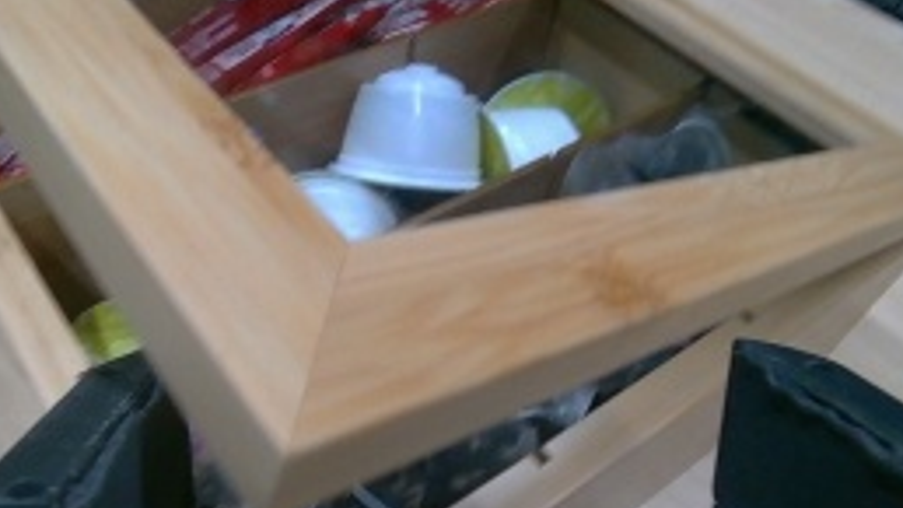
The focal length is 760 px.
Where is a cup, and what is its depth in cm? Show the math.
Location: (411, 145)
Edge pixels: (351, 121), (477, 131)
Size in the image = √((477 − 351)² + (131 − 121)²) = 126 px
Actual size ≈ 3.9 cm
Depth = focal length × actual size ÷ size in the image = 760 × 3.9 ÷ 126 = 23.5 cm
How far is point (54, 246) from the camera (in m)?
0.22
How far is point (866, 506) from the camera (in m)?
0.07
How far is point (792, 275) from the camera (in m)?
0.16
